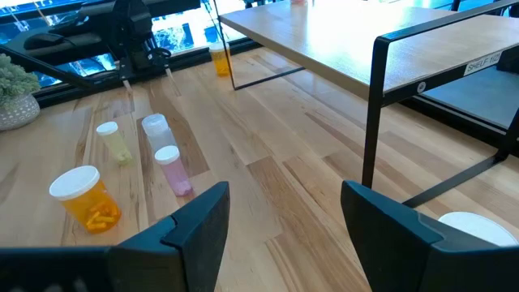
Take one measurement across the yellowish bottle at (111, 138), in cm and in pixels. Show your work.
Actual span ≈ 6.6 cm
Edges: (104, 123), (125, 164)
Span in the image = sqrt((125 - 104)^2 + (164 - 123)^2) = 46 px
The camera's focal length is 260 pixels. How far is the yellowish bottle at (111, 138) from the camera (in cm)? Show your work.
Distance = focal length * actual span / span in the image = 260 * 6.6 / 46 = 37.3 cm
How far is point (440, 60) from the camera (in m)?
0.19
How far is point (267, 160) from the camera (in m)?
0.36
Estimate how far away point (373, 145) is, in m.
0.19
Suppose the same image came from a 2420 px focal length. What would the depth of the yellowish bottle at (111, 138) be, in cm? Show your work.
Distance = focal length * actual span / span in the image = 2420 * 6.6 / 46 = 347.2 cm
